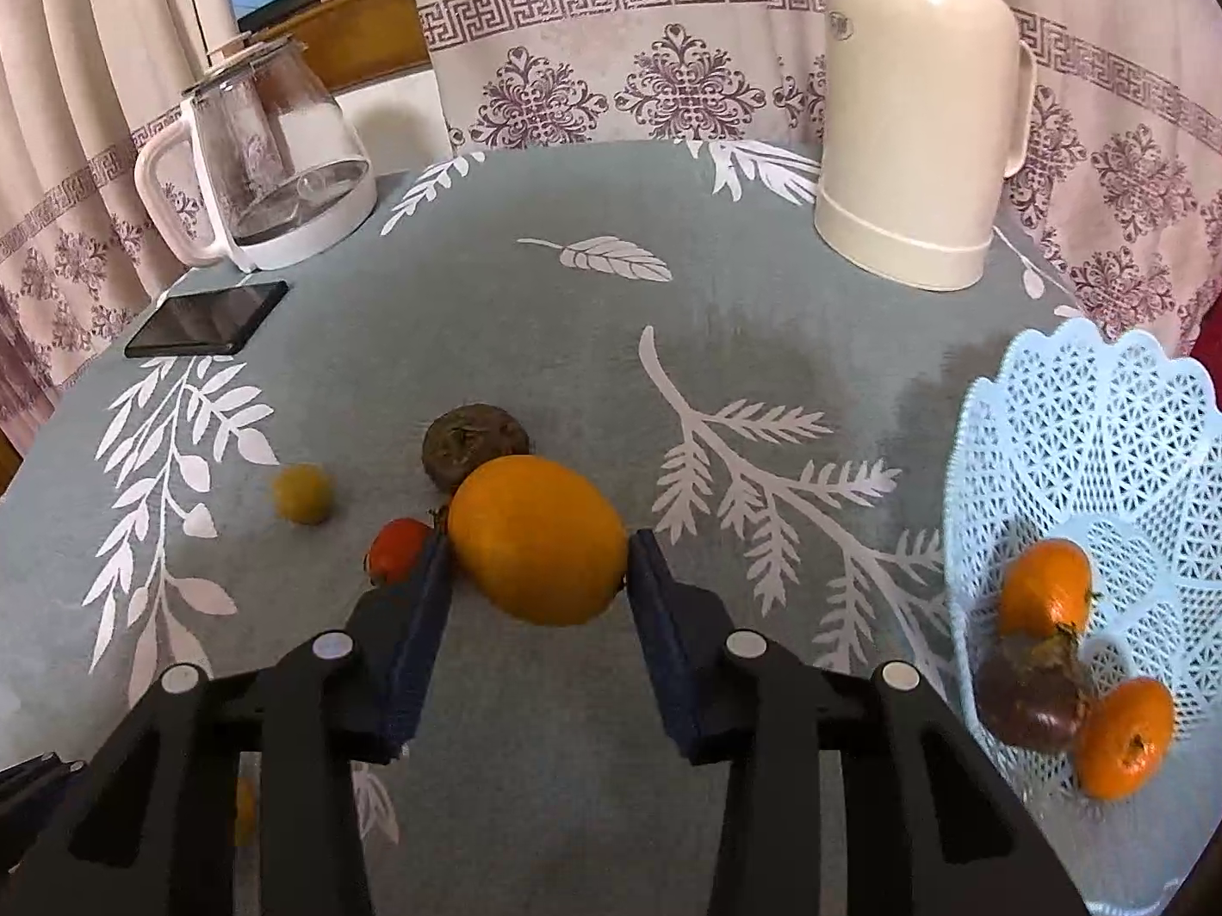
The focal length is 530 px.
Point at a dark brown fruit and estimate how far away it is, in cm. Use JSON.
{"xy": [465, 436], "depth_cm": 19.9}
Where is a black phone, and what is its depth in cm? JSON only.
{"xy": [197, 324], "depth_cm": 34.8}
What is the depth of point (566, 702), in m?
0.142
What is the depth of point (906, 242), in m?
0.233
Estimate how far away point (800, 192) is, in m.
0.337
